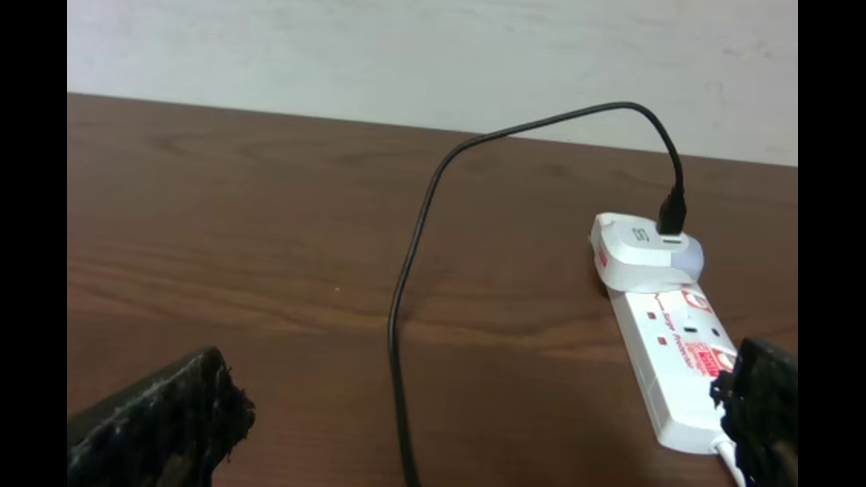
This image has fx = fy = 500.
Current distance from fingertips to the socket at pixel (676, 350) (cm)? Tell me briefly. Estimated at 24.4 cm.
